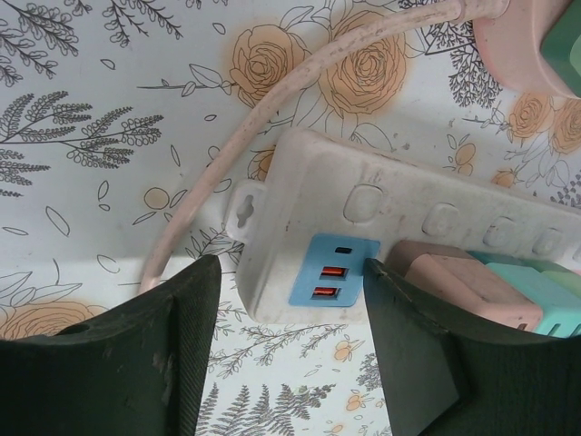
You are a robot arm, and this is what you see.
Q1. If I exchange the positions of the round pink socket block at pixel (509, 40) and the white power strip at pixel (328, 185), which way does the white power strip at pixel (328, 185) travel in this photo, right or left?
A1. Right.

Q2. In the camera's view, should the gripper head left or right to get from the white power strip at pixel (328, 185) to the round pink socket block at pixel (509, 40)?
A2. Right.

